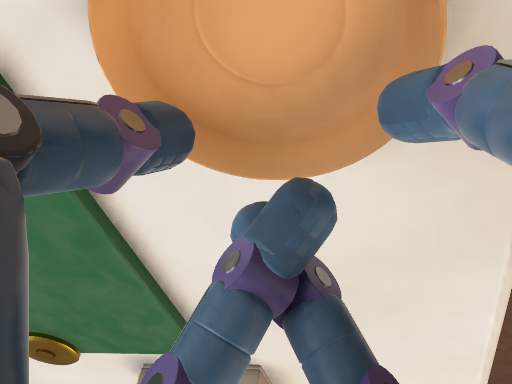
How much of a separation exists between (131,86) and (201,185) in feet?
0.453

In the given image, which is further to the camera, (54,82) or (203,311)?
(54,82)

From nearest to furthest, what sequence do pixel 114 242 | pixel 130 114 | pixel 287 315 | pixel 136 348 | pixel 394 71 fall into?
1. pixel 130 114
2. pixel 287 315
3. pixel 394 71
4. pixel 114 242
5. pixel 136 348

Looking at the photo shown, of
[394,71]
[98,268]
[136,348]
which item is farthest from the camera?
[136,348]

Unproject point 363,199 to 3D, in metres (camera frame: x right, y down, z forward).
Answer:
(0.092, 0.006, 0.384)

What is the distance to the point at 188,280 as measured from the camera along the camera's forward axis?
0.517 meters

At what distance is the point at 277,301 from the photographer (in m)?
0.135

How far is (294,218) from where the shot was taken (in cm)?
13.4

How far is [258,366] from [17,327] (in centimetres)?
65.5

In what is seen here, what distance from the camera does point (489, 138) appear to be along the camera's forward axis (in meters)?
0.100

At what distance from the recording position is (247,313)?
0.422 feet

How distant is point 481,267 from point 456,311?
0.087 m

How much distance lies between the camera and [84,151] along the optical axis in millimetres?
102

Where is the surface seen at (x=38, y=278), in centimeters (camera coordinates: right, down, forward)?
(-24.8, 9.9, 51.3)

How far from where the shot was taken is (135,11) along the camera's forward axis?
25.9cm

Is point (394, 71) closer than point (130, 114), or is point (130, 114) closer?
point (130, 114)

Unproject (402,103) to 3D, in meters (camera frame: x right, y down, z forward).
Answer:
(0.043, -0.026, 0.132)

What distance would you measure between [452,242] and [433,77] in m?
0.326

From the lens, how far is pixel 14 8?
29.1 cm

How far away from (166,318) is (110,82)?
363 mm

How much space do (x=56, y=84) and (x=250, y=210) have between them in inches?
9.59

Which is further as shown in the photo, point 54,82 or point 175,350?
point 54,82

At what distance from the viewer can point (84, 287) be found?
1.693 ft
